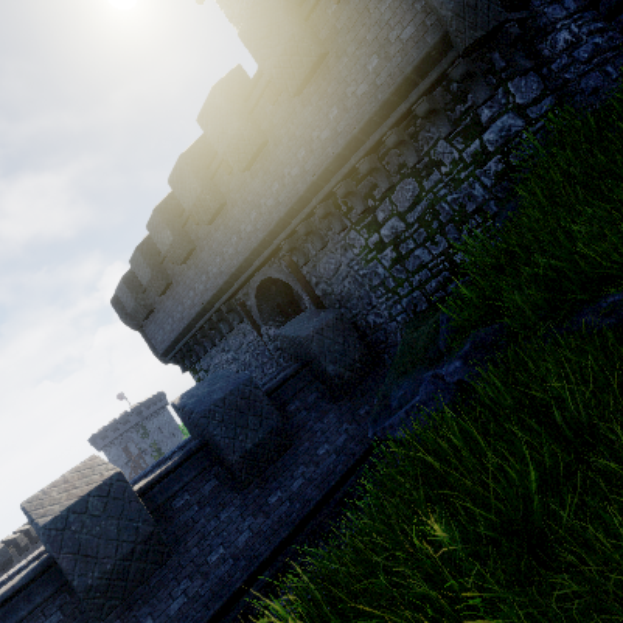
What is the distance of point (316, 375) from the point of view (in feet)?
40.8

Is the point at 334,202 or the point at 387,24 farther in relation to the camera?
the point at 334,202

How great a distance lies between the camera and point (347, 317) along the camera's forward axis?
1383 cm

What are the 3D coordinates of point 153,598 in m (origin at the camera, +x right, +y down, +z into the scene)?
(-2.67, 4.86, 9.63)

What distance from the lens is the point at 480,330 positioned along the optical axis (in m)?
6.34

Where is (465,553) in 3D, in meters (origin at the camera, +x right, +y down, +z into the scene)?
(1.20, 1.83, 4.02)

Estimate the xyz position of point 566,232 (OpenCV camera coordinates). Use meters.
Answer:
(2.84, -0.89, 5.23)

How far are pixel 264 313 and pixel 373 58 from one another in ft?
32.6

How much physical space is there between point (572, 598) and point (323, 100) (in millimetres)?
9292

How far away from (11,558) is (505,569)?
202ft

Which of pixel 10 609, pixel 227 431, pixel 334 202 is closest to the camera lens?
pixel 10 609

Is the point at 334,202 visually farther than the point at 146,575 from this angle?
Yes

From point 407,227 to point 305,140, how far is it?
3083mm

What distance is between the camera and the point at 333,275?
13391 mm

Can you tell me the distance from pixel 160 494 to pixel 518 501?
7.66 metres

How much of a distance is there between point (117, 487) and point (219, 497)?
2.07 metres

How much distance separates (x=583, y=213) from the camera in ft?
17.0

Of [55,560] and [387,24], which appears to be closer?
[387,24]

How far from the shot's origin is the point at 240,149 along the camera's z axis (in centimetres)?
1220

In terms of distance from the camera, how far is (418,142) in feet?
31.2

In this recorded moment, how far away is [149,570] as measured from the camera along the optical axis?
9457 mm

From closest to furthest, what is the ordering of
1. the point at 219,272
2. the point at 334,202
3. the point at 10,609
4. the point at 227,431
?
1. the point at 10,609
2. the point at 227,431
3. the point at 334,202
4. the point at 219,272

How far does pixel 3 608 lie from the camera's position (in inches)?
346
